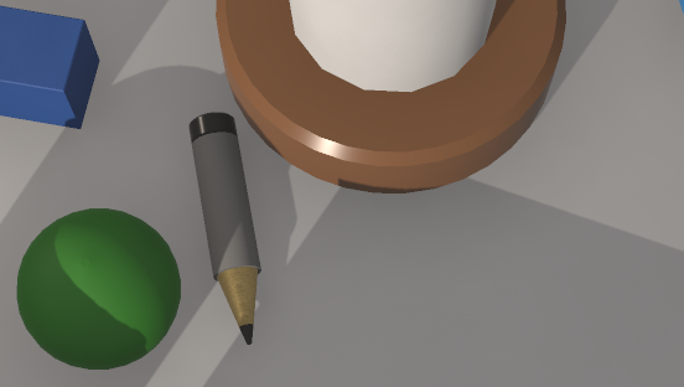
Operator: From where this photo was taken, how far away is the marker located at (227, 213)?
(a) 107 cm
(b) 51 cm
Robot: (b) 51 cm
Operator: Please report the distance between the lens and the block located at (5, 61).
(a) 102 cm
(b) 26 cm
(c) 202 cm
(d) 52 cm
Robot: (d) 52 cm
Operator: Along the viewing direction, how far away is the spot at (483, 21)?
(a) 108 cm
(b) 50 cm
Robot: (b) 50 cm
